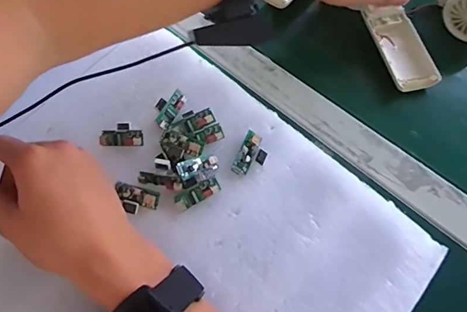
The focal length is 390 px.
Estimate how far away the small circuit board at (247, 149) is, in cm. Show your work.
Edge pixels: (257, 134), (238, 174)
True size ≈ 3.8 cm
Apparent size = √((257 − 238)² + (174 − 134)²) = 44 px
Distance from the camera = focal length × true size ÷ apparent size = 390 × 3.8 ÷ 44 = 33.7 cm
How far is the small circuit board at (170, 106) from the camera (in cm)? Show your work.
Edge pixels: (155, 121), (183, 94)
True size ≈ 3.6 cm
Apparent size = √((183 − 155)² + (121 − 94)²) = 39 px
Distance from the camera = focal length × true size ÷ apparent size = 390 × 3.6 ÷ 39 = 36.0 cm
